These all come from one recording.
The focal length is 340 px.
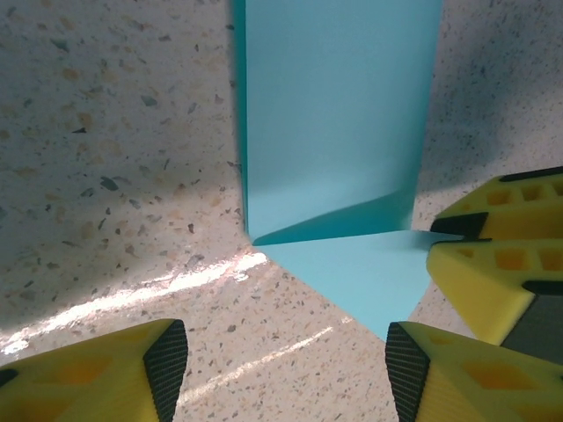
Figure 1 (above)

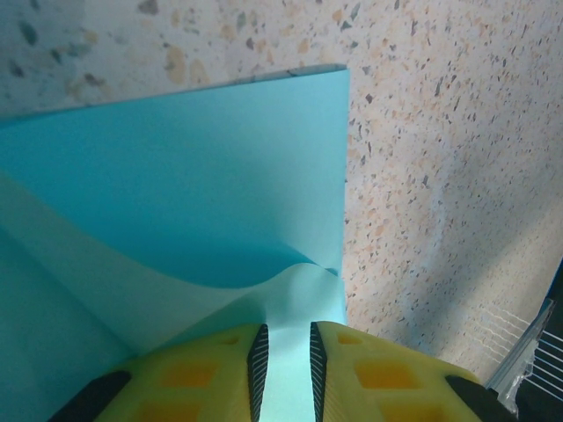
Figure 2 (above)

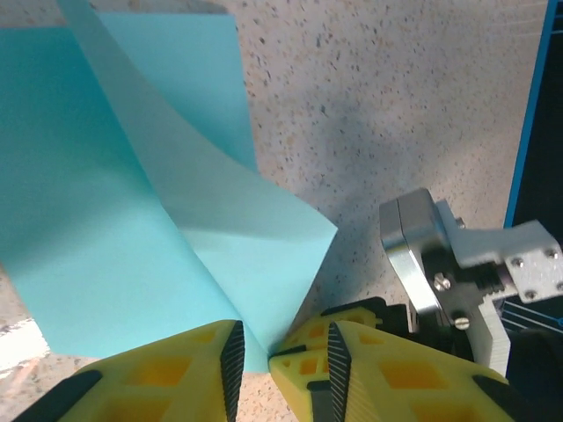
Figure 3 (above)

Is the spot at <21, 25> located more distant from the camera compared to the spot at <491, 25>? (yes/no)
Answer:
no
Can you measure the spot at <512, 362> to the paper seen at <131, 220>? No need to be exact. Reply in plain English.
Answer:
The spot at <512, 362> and the paper seen at <131, 220> sit about 17 cm from each other.
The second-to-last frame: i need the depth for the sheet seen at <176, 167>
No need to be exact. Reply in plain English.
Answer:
Seen from the camera, the sheet seen at <176, 167> lies at a depth of 6 cm.
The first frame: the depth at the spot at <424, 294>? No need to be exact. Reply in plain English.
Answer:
The distance between the lens and the spot at <424, 294> is 22 cm.
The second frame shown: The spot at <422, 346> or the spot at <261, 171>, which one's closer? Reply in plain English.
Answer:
Comparing how far the spot at <261, 171> and the spot at <422, 346> are from the camera, the nearer is the spot at <261, 171>.
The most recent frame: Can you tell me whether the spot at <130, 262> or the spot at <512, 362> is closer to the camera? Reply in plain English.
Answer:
Of the spot at <130, 262> and the spot at <512, 362>, the one in front from the camera's view is the spot at <130, 262>.
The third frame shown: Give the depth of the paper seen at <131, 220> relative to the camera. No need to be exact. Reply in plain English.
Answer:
The estimated depth of the paper seen at <131, 220> from the camera is 12 cm.
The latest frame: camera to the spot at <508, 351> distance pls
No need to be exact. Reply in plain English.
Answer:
The depth of the spot at <508, 351> is 13 cm.
